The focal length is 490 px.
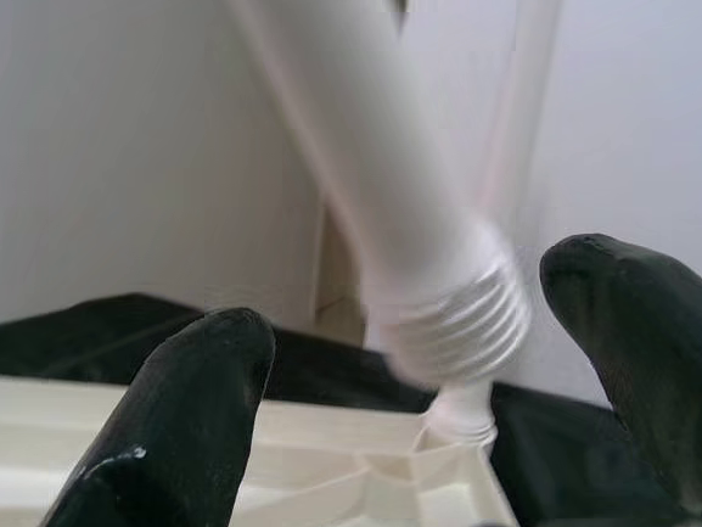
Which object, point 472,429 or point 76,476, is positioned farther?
point 472,429

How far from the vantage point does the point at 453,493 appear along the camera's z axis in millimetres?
317

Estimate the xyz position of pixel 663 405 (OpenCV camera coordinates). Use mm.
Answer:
(42, 19, 65)

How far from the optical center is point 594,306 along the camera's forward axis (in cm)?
8.0

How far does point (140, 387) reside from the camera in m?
0.067

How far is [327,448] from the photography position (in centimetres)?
32.3

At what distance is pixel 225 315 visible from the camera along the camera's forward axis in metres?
0.091

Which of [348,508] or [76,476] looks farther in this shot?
[348,508]

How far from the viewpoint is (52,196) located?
829 millimetres

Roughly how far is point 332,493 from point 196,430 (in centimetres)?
26.7

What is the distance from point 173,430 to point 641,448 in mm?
67

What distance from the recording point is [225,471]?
73mm

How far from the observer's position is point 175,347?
77 millimetres

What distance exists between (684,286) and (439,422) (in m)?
0.274

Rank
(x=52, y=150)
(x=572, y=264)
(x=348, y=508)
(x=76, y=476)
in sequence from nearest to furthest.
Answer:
(x=76, y=476) < (x=572, y=264) < (x=348, y=508) < (x=52, y=150)

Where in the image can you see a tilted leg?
(444,315)

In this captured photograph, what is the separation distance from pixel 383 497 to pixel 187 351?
0.878 feet

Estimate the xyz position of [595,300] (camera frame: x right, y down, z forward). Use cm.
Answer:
(4.0, 0.6, 8.0)
